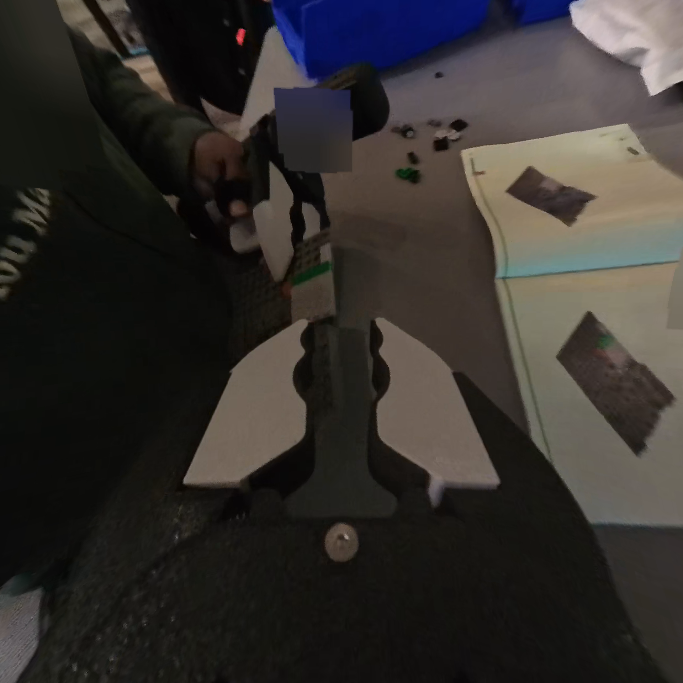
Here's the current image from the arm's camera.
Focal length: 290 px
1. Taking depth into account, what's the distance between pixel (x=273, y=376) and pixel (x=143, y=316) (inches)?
7.7
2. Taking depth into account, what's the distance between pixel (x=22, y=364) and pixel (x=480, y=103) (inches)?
21.0
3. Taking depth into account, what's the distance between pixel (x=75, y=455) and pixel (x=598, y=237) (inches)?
17.2
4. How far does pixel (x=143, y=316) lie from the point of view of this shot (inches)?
9.0
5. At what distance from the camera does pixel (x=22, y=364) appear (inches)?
6.3
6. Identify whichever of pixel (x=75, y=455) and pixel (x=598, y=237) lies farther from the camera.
pixel (x=598, y=237)
